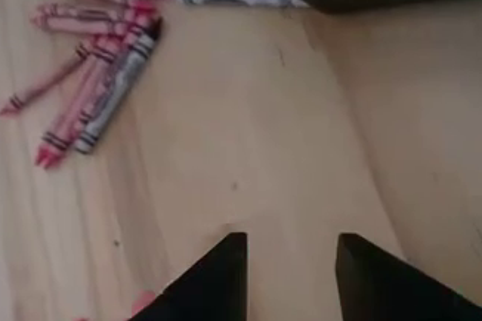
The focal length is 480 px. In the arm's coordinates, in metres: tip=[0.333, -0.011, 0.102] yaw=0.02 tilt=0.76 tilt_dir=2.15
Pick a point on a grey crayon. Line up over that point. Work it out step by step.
Grey crayon: at (139, 53)
Where the gripper would land: (391, 280)
Error right in the picture ≈ -0.129 m
Error up in the picture ≈ 0.132 m
Picture right, in the arm's axes = (cos(yaw), sin(yaw)) = (cos(0.02), sin(0.02)) = (1.000, 0.020)
Picture up, in the arm's axes = (-sin(yaw), cos(yaw)) = (-0.020, 1.000)
Move = error right * picture right + error up * picture up = -0.129 * (1.000, 0.020) + 0.132 * (-0.020, 1.000) = (-0.132, 0.129) m
Goal = tip + move = (0.333, -0.011) + (-0.132, 0.129) = (0.201, 0.118) m
Distance to move = sqrt((-0.132)^2 + 0.129^2) = 0.185 m
Lined up already (within 0.02 m)? 0.185 >= 0.02, so no
